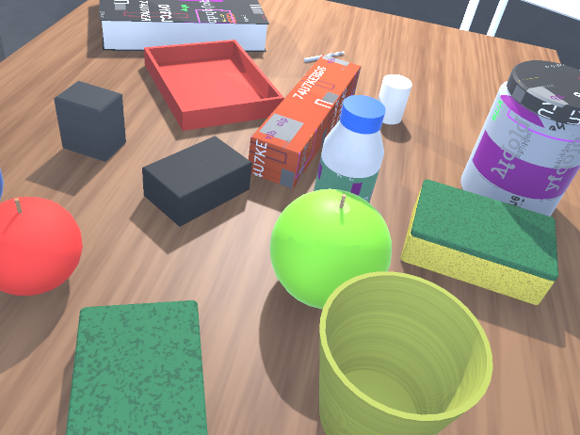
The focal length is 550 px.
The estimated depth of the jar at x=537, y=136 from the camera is 422 millimetres.
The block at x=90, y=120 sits 449 millimetres from the camera.
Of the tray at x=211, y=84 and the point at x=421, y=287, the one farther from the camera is the tray at x=211, y=84.
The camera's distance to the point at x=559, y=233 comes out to 484 millimetres.
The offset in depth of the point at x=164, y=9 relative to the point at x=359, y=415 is 369 millimetres.
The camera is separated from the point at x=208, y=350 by 352 millimetres.
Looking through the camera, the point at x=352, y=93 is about 597 millimetres away.
